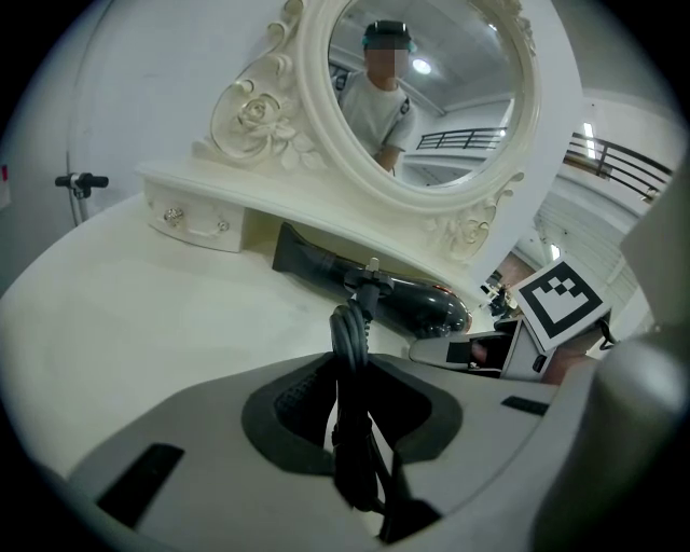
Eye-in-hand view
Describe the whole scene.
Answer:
A gripper is working over a white dressing table with carved floral trim and an oval mirror. A person in a light shirt and dark headwear is reflected in the mirror. Behind the table are white walls and an upper level with a dark railing.
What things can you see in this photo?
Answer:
There is a white vanity with a mirror and a small drawer, a black hair dryer with a bundled cord, a black-and-white square marker, and a gripper.
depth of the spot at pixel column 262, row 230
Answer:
26.1 cm
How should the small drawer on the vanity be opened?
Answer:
Pull its handle gently straight outward.
